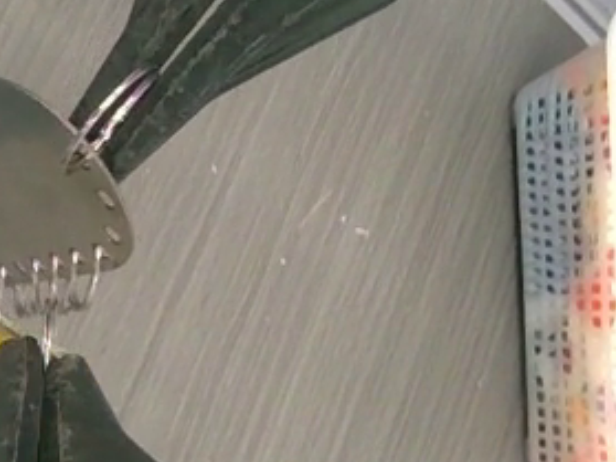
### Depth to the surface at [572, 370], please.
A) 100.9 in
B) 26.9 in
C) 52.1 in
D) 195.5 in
B

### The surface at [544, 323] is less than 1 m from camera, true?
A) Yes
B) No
A

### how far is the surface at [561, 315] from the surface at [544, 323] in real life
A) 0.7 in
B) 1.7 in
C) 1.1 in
A

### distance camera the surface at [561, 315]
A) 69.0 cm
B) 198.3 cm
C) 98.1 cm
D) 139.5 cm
A

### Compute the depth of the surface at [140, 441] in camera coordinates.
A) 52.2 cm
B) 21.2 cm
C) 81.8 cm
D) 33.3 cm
A

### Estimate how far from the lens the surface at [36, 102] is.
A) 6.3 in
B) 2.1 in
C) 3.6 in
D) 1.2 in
A

